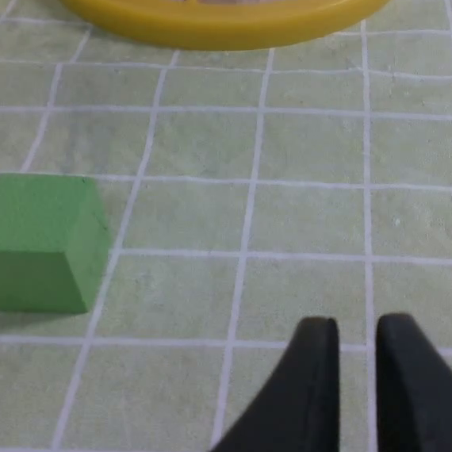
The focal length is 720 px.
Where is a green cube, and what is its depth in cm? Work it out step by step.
Position in the image: (37, 236)
Edges: (33, 311), (38, 174)
Apparent span = √((38 − 33)² + (311 − 174)²) = 137 px
Real span ≈ 4.8 cm
Depth = focal length × real span ÷ apparent span = 720 × 4.8 ÷ 137 = 25.2 cm
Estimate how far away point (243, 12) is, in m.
0.372
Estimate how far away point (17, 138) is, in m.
0.323
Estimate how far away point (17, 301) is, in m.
0.252
